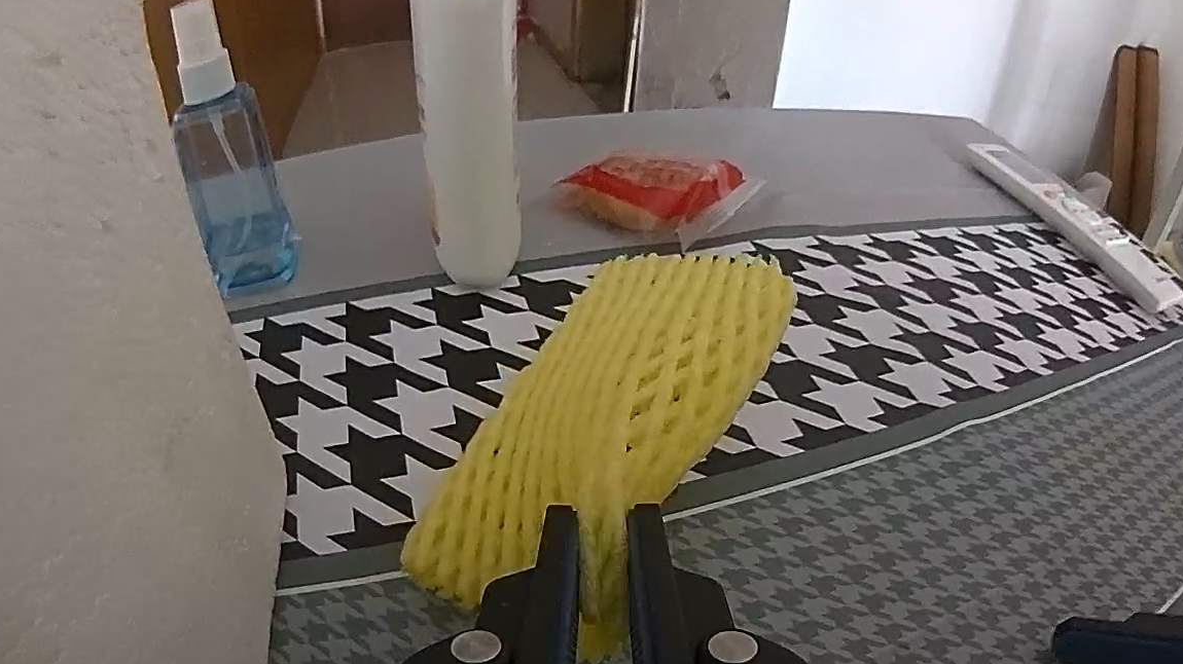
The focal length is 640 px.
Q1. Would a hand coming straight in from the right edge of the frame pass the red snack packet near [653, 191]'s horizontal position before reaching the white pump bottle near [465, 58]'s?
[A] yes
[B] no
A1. A

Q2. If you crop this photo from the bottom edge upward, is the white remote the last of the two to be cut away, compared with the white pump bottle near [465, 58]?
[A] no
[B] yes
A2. A

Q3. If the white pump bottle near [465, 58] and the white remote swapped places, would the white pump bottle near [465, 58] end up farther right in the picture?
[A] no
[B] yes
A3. B

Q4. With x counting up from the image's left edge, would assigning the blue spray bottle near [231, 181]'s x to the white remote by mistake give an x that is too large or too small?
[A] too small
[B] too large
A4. A

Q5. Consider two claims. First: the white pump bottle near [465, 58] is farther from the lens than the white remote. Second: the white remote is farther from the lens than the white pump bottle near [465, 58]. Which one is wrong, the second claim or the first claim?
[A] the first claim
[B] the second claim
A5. A

